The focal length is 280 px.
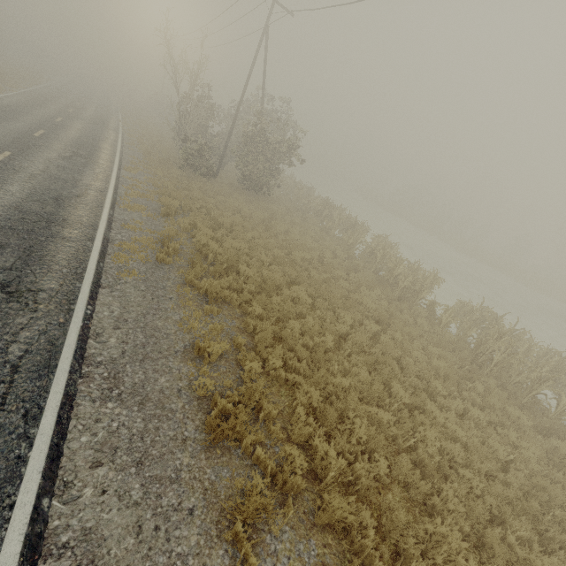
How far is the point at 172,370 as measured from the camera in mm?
5727

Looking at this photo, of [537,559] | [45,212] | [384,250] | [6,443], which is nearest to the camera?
[6,443]

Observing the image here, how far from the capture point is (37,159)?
469 inches

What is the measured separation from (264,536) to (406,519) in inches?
104

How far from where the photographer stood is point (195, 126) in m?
23.5

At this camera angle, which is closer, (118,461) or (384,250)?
(118,461)

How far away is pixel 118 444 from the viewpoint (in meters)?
4.27

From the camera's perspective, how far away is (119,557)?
10.8 ft

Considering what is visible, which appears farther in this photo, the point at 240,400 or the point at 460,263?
the point at 460,263

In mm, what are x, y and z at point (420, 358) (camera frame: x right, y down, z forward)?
(4609, 2534, 9484)

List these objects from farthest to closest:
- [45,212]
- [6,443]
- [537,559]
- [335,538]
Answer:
[45,212] → [537,559] → [335,538] → [6,443]

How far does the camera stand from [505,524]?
5.49m

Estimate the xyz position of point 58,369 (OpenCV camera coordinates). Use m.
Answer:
(-3.76, 1.45, 4.75)

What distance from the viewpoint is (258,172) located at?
2088cm

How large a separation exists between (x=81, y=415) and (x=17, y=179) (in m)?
9.76

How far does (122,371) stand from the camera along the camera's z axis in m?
5.31

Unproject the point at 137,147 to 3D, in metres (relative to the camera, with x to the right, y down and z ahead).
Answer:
(-11.34, -10.58, 22.06)

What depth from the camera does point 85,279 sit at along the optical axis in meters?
6.88

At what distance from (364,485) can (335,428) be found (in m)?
1.11

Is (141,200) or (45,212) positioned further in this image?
(141,200)
